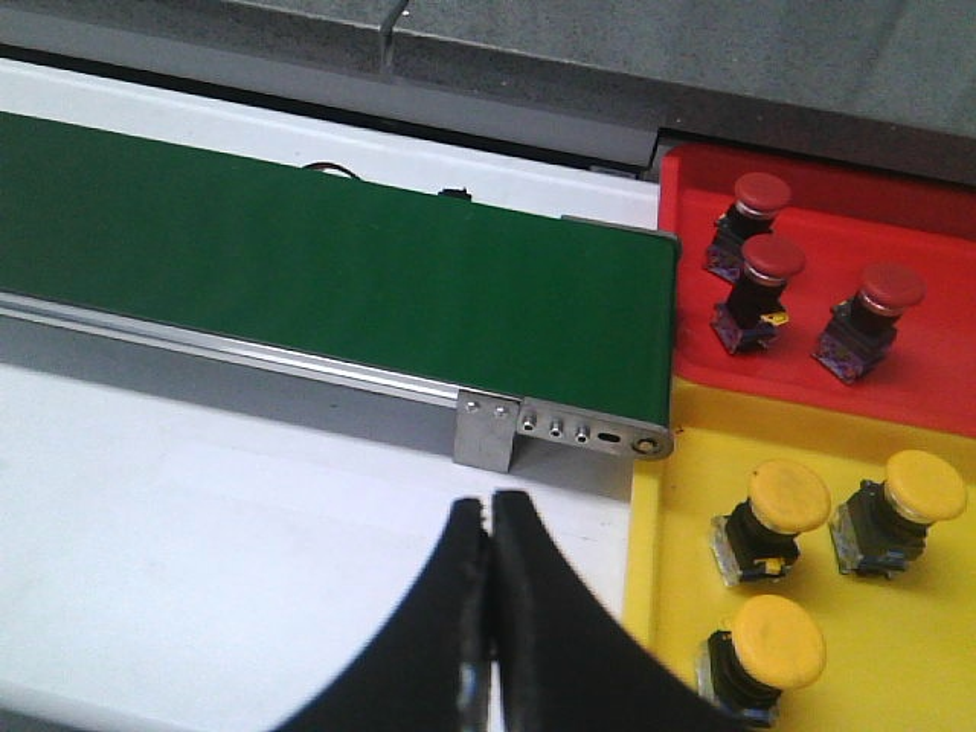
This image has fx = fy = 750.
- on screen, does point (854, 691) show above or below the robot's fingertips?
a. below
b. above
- a
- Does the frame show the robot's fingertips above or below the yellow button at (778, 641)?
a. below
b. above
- b
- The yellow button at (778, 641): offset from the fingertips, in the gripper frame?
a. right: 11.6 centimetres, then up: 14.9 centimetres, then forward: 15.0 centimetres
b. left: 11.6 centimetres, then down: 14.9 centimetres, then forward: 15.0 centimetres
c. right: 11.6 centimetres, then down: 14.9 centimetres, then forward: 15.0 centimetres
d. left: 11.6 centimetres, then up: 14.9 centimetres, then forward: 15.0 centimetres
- c
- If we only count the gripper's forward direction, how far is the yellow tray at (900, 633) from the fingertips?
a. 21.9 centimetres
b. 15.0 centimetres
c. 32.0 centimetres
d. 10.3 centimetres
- a
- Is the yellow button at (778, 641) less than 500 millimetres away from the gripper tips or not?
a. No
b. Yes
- b
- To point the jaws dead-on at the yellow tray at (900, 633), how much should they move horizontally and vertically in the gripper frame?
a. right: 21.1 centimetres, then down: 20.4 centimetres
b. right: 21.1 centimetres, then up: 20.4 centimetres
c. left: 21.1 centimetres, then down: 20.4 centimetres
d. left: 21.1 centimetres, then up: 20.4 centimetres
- a
